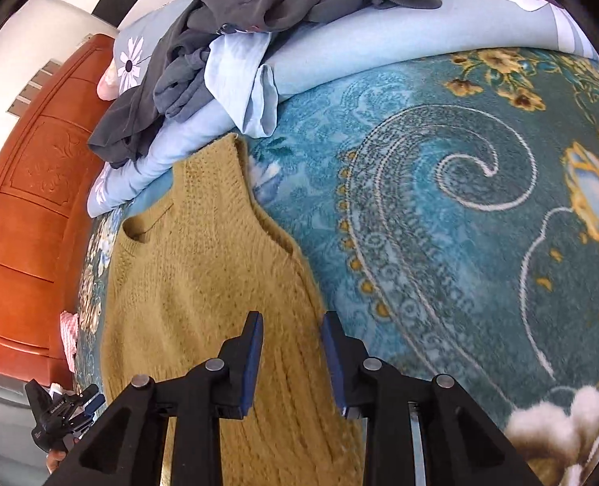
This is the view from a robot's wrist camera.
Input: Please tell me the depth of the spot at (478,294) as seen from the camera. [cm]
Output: 10.4
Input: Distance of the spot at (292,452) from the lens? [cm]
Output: 10.4
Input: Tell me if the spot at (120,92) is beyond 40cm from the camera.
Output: yes
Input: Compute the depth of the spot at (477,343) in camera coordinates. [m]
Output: 0.096
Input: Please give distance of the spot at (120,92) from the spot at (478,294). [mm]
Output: 1072
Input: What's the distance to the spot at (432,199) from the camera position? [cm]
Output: 13.5
